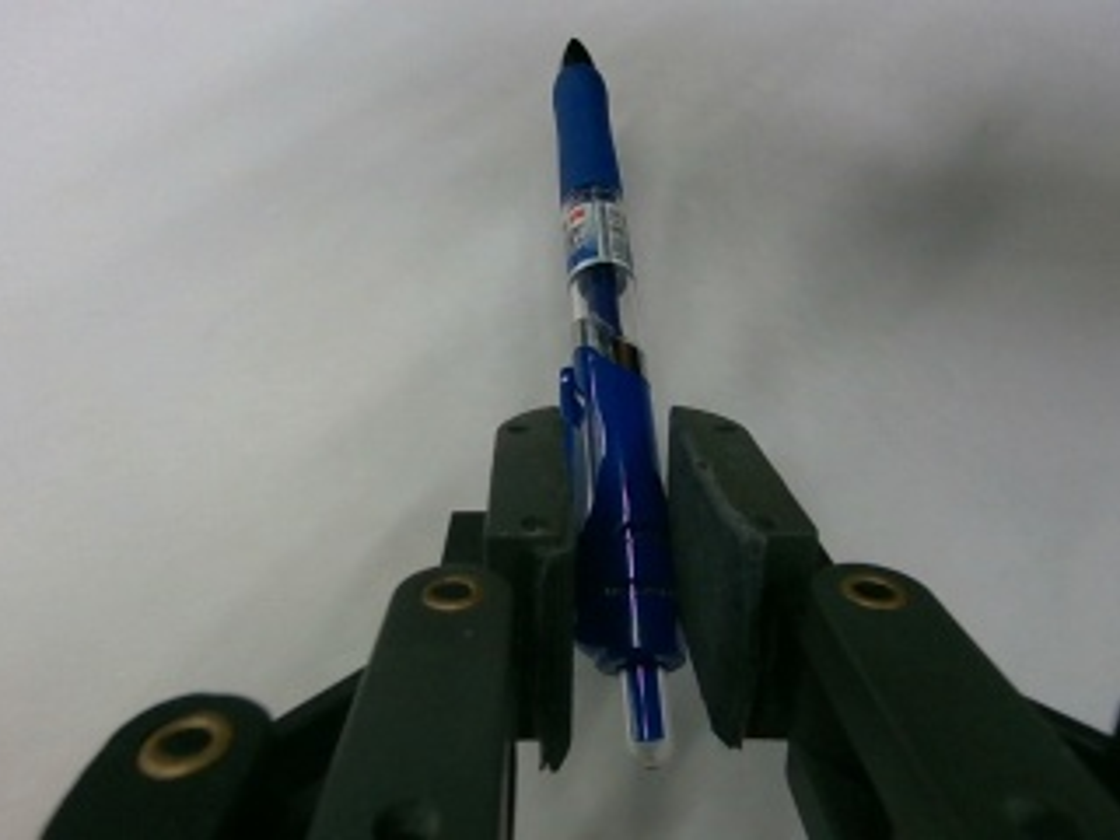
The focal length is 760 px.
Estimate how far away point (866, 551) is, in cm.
12.8
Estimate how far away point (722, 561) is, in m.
0.08
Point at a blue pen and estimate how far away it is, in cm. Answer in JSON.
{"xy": [628, 635], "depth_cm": 8.7}
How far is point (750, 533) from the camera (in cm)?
7.5
